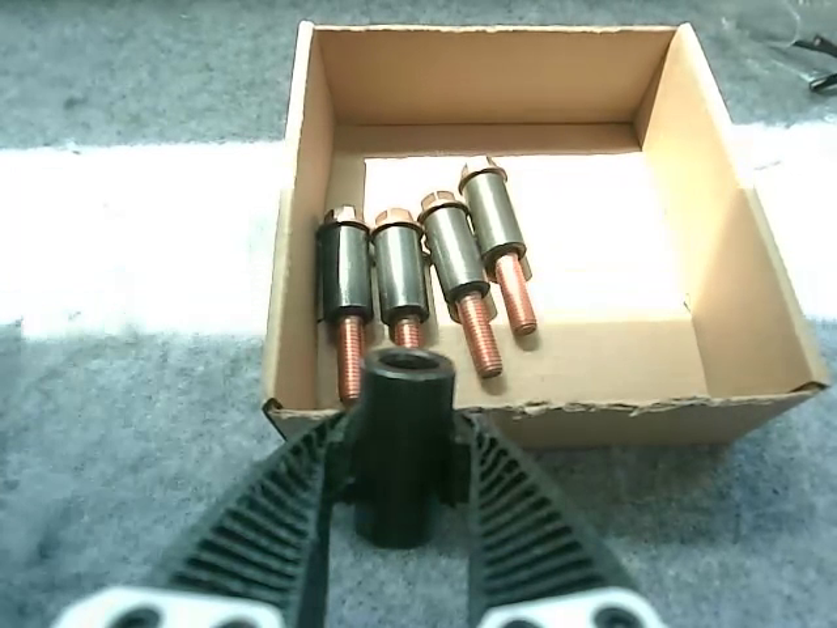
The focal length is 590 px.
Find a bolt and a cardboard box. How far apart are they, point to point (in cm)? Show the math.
Bolt: pixel (451, 245), depth ≈ 21.8 cm
Cardboard box: pixel (672, 339), depth ≈ 22.0 cm
Gap across the image ≈ 8.9 cm
Depth gap = 22.0 - 21.8 = 0.2 cm
Total distance = √(gap across the image² + depth gap²) = √(8.9² + 0.2²) = 8.9 cm
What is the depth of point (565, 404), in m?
0.158
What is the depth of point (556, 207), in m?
0.249
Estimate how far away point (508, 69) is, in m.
0.245
